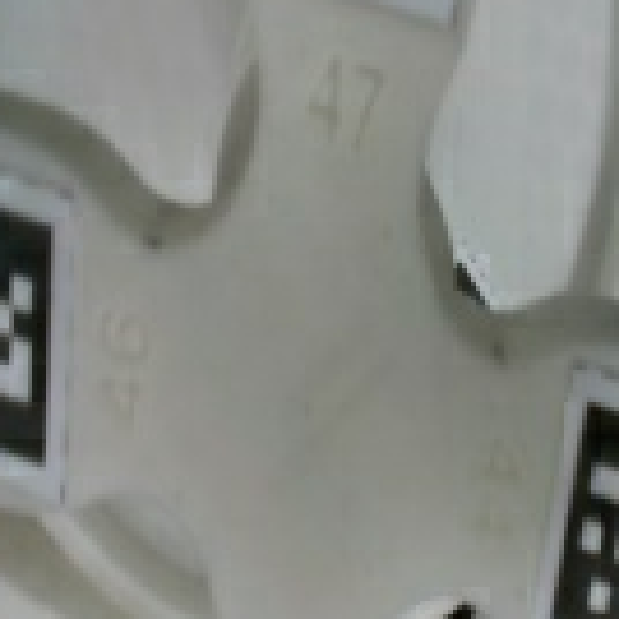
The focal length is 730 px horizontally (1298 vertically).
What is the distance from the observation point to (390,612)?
0.104 metres

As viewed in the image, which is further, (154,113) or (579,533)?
(154,113)

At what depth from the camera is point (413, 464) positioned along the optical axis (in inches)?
3.91

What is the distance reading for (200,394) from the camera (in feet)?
0.328

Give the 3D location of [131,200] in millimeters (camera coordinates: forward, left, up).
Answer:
(100, 23, 8)

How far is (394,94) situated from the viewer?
0.090 metres

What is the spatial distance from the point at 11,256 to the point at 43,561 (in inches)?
5.04

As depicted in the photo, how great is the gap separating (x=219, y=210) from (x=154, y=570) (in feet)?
0.464

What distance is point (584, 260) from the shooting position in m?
0.221

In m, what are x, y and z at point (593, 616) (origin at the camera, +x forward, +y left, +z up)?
(0.101, -0.041, -0.025)

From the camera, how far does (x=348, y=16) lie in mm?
89

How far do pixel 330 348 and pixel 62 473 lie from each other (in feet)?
0.125

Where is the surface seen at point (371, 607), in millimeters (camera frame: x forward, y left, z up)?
(104, -9, -24)

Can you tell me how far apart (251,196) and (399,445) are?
0.027 m

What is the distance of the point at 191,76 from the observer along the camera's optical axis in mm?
205

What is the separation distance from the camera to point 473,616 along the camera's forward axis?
0.254m

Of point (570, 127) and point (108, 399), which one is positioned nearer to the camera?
point (108, 399)

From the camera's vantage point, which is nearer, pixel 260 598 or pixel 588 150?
pixel 260 598

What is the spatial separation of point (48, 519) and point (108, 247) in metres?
0.131

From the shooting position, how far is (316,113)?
9.1 centimetres
